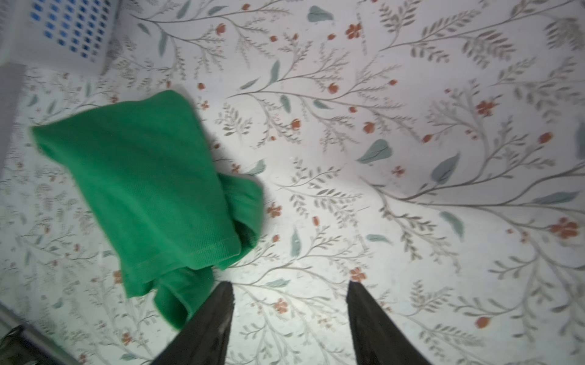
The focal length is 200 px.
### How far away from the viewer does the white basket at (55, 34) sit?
Approximately 256 millimeters.

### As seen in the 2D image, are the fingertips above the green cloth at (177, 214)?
No.

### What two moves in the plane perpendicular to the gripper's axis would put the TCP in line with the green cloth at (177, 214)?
The sideways and vertical offset from the gripper's axis to the green cloth at (177, 214) is 106 millimeters to the left and 30 millimeters down.

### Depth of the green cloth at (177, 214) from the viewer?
Roughly 195 millimeters from the viewpoint.

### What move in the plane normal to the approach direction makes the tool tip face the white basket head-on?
Move 292 millimeters to the left and 123 millimeters up.

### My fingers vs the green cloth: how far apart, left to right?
My estimate is 106 millimeters to the left.

